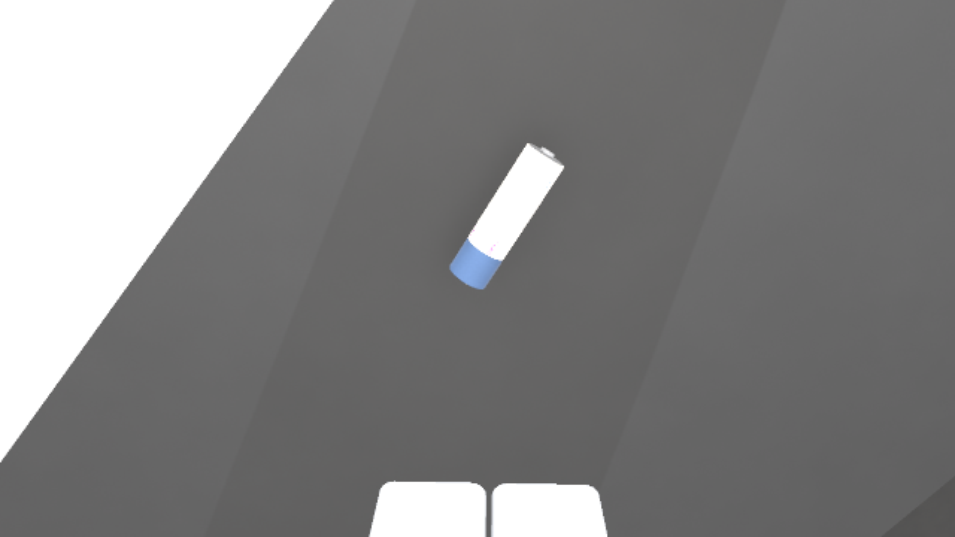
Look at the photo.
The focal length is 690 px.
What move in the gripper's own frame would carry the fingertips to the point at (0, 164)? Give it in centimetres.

15.4 centimetres left; 1.6 centimetres up; 13.6 centimetres forward.

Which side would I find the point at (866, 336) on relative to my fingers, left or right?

Right.

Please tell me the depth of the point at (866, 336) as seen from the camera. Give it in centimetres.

Approx. 27.3 centimetres.

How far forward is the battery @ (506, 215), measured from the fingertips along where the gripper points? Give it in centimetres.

Approx. 14.2 centimetres.

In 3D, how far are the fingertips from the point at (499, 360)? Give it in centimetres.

Approx. 16.9 centimetres.

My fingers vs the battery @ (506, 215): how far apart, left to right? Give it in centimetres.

0.5 centimetres right.

